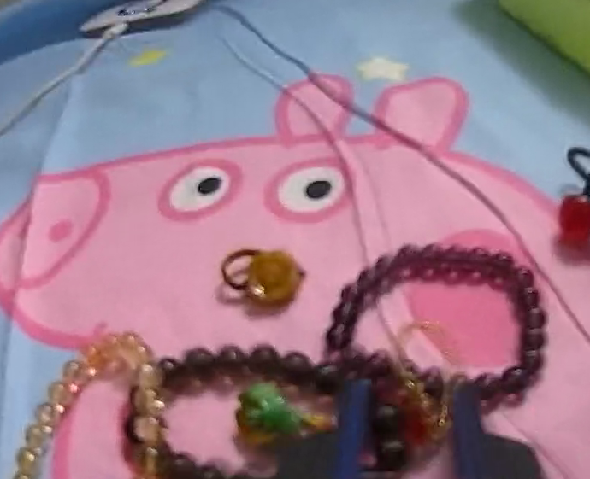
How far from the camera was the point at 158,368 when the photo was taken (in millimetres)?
142

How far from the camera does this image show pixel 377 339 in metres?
0.142

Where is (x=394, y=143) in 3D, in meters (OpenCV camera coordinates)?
(0.038, -0.038, 0.202)

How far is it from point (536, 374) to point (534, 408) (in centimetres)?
1.0

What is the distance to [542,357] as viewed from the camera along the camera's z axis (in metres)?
0.125

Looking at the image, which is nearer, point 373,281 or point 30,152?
point 373,281

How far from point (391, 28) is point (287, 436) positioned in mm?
239

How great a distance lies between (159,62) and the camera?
30.2 cm

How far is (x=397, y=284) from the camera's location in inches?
6.06

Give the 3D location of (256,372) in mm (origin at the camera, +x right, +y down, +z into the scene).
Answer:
(-11, 36, 141)

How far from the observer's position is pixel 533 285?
14.2 centimetres

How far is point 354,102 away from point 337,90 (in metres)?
0.015

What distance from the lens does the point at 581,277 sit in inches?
5.62

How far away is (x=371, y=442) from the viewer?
4.58 inches

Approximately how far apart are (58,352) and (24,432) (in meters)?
0.030

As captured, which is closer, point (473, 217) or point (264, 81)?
point (473, 217)
